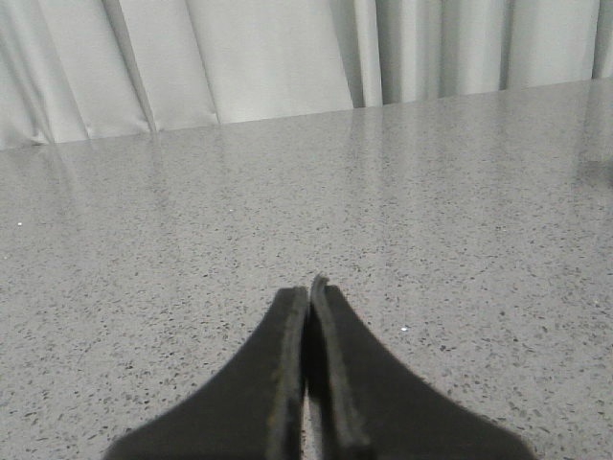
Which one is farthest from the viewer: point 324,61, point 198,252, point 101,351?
point 324,61

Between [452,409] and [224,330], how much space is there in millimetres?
194

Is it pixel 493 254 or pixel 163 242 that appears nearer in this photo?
pixel 493 254

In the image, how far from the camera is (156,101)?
64.6 cm

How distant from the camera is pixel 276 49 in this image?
634mm

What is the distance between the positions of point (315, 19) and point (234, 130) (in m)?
0.181

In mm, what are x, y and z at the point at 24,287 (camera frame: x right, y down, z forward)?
(-185, 51, 310)

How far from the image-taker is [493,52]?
0.674 meters

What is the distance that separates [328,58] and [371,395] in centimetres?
62.3

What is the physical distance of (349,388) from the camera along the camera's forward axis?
0.236ft

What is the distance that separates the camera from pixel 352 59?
0.666 m

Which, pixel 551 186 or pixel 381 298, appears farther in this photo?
pixel 551 186

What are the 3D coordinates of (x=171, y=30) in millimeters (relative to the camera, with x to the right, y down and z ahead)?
(-174, -229, 607)

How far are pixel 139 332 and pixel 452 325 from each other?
16.3cm

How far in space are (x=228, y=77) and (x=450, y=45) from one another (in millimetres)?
325

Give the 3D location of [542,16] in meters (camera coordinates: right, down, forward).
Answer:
(0.333, -0.272, 0.671)

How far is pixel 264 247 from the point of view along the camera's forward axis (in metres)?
0.325

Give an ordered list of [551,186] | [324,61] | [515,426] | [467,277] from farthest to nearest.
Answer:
[324,61], [551,186], [467,277], [515,426]

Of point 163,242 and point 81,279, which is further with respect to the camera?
point 163,242

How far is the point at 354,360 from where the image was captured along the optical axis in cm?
8.1

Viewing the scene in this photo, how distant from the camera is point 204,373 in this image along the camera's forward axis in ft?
0.720

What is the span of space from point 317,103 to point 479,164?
30.2 cm

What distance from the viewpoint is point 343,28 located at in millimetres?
644
